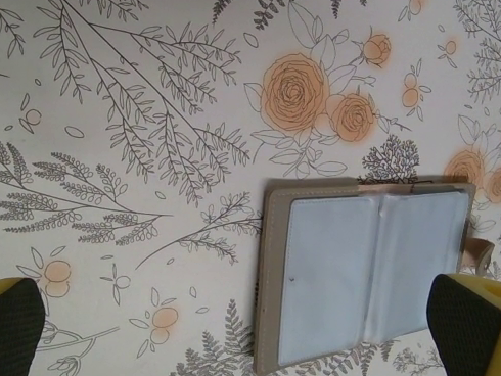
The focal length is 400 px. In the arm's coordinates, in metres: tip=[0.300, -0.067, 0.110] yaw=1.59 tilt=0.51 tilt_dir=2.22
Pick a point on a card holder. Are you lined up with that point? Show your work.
Card holder: at (366, 276)
Spot straight below the gripper: (144, 194)
Offset right in the picture ≈ 0.125 m
Offset up in the picture ≈ -0.062 m
Picture right, in the arm's axes = (cos(yaw), sin(yaw)) = (cos(1.59), sin(1.59)) = (-0.019, 1.000)
Picture up, in the arm's axes = (-sin(yaw), cos(yaw)) = (-1.000, -0.019)
Move = offset right * picture right + offset up * picture up = 0.125 * (-0.019, 1.000) + (-0.062) * (-1.000, -0.019) = (0.060, 0.126) m
Goal = tip + move = (0.300, -0.067) + (0.060, 0.126) = (0.360, 0.059) m
Length of the move = sqrt(0.060^2 + 0.126^2) = 0.140 m
Lined up (within 0.02 m)? 0.140 >= 0.02, so no
